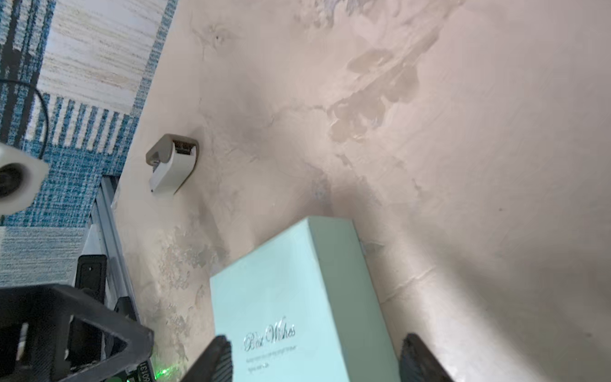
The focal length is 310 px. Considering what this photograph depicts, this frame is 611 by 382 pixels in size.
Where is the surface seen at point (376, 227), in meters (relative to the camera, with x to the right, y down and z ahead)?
(0.037, 0.017, 0.158)

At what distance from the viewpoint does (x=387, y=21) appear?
0.164m

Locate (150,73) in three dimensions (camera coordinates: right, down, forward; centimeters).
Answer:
(-23.2, -16.4, 46.2)

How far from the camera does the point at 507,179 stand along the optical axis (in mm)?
120

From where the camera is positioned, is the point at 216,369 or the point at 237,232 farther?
the point at 237,232

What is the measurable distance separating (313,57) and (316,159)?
0.212ft

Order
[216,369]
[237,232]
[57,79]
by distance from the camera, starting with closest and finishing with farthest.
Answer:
[216,369], [237,232], [57,79]

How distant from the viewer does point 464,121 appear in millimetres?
133

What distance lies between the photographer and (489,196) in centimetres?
12.4

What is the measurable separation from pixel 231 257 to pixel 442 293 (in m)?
0.160

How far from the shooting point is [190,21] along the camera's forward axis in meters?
0.338

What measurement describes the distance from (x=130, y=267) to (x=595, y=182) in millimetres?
433

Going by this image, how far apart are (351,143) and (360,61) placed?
0.146 feet

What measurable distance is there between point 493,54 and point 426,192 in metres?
0.061

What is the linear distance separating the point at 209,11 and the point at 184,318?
0.907 feet

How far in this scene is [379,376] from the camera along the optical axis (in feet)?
0.443

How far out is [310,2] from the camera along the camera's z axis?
20.7cm

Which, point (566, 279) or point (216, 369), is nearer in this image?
point (216, 369)

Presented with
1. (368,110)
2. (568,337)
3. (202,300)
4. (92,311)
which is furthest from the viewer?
(202,300)

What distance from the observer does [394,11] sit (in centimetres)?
16.2

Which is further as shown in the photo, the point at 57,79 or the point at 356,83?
the point at 57,79

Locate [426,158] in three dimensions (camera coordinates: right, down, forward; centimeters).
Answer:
(5.7, -1.5, 14.3)

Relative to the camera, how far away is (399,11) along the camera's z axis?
15.9 centimetres
